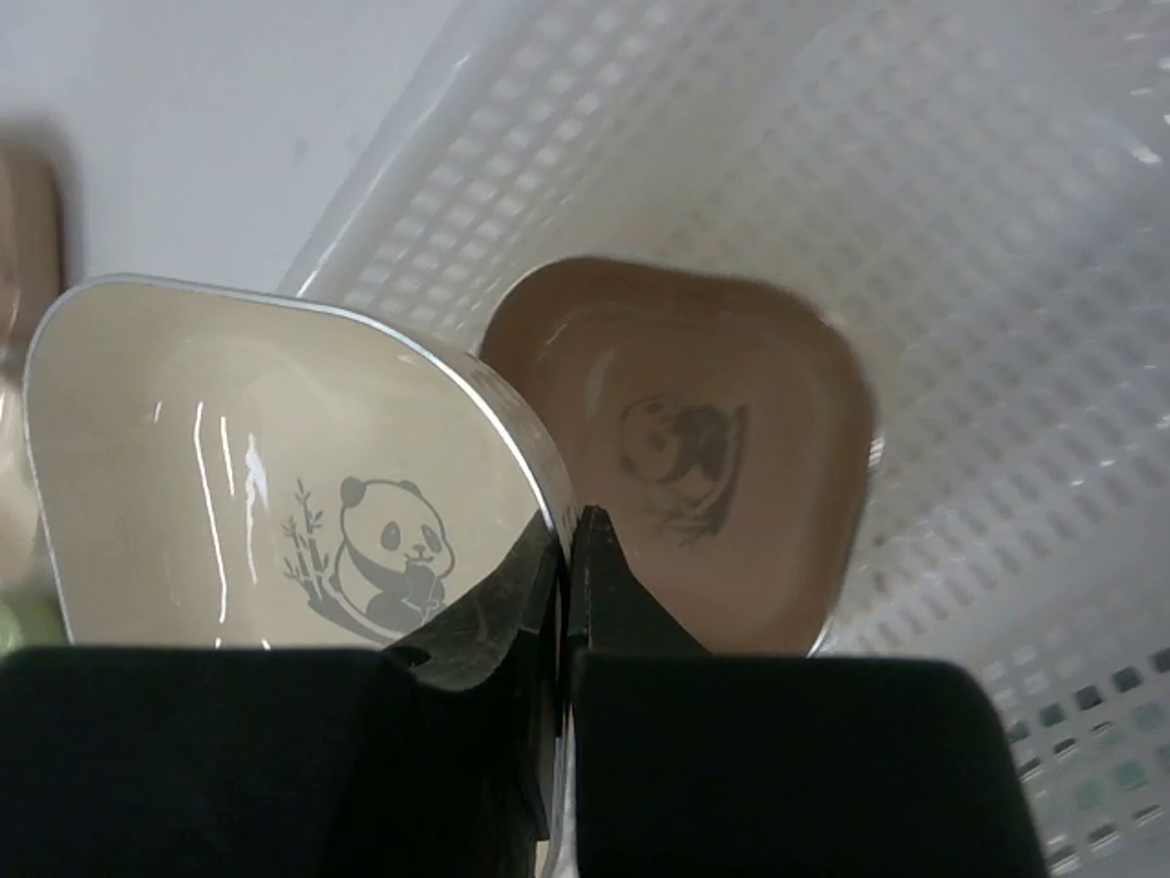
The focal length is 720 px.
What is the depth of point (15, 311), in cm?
45.7
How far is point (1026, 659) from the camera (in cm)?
23.5
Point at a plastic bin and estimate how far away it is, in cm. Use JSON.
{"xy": [940, 169], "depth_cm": 22.9}
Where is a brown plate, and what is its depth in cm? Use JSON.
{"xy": [704, 406], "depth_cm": 25.5}
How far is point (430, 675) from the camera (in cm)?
6.6
